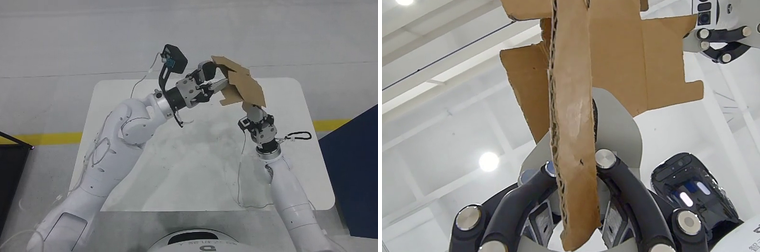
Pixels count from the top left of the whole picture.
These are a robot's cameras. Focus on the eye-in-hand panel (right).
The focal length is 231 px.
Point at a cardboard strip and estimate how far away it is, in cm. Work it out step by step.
Location: (574, 105)
Edge pixels: (549, 103), (593, 101)
Span in the image = sqrt((593 - 549)**2 + (103 - 101)**2) = 44 px
Real span ~ 1.6 cm
Distance = focal length * real span / span in the image = 231 * 1.6 / 44 = 8.4 cm
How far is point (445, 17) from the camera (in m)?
3.35
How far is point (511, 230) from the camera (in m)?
0.07
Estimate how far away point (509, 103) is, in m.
3.88
